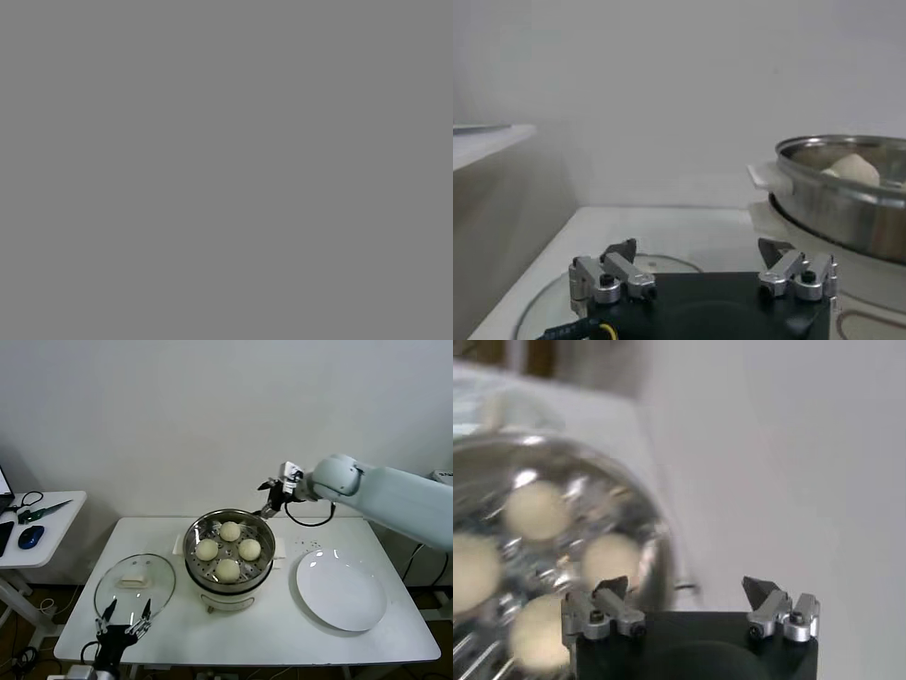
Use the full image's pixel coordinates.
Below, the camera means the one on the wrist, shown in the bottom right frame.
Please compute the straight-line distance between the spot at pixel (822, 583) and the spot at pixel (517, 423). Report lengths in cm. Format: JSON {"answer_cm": 58.1}
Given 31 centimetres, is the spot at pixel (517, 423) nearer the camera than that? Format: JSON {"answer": false}
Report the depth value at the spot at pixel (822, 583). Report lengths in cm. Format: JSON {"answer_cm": 41.5}
